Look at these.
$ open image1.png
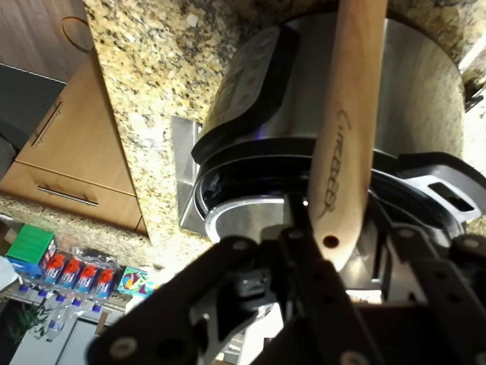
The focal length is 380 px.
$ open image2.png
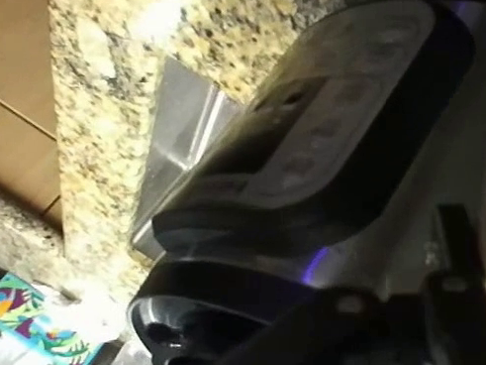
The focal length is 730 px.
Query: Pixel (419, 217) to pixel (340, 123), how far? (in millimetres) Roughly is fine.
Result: Roughly 41 mm.
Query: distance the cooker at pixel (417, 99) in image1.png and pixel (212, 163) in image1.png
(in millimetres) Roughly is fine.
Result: roughly 164 mm
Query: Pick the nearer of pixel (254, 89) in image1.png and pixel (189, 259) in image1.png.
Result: Pixel (254, 89) in image1.png is in front.
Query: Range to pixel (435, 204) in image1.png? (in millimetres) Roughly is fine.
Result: It's roughly 257 mm from the lens.
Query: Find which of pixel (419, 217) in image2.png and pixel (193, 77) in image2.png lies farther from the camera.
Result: Pixel (193, 77) in image2.png sits farther back.
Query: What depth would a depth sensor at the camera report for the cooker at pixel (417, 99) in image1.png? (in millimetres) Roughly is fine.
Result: Somewhere near 285 mm.
